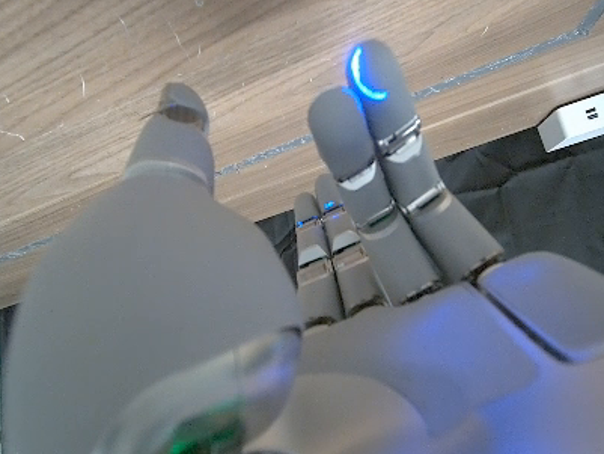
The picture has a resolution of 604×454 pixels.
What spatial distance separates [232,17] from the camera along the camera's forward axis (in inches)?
7.37

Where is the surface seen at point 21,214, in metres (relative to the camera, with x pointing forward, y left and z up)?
(0.363, 0.287, 0.011)

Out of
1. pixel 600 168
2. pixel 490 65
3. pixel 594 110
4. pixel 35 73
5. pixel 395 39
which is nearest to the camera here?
pixel 35 73

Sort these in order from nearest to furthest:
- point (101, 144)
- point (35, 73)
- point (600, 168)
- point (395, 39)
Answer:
point (35, 73) < point (395, 39) < point (101, 144) < point (600, 168)

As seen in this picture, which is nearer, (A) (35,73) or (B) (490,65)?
(A) (35,73)

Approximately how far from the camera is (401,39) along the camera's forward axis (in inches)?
9.45

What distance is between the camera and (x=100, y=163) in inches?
11.97

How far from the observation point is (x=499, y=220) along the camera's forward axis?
559mm

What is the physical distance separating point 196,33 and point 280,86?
79 millimetres

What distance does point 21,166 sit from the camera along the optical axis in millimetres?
279

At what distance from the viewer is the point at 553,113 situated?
468 millimetres

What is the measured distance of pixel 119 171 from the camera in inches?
12.87

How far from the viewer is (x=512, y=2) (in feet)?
0.75

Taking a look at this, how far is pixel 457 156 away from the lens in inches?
23.34

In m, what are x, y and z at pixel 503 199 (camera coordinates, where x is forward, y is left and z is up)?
(0.560, -0.352, 0.043)

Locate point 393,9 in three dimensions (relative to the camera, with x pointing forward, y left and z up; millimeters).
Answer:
(210, -59, 127)

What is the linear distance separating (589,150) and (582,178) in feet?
0.15

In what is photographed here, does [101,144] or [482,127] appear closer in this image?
[101,144]

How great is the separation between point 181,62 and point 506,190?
0.56 meters

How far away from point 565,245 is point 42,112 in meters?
0.68

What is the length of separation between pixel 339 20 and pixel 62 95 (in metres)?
0.18

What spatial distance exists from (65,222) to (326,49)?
1.185 ft

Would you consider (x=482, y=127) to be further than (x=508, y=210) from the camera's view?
No
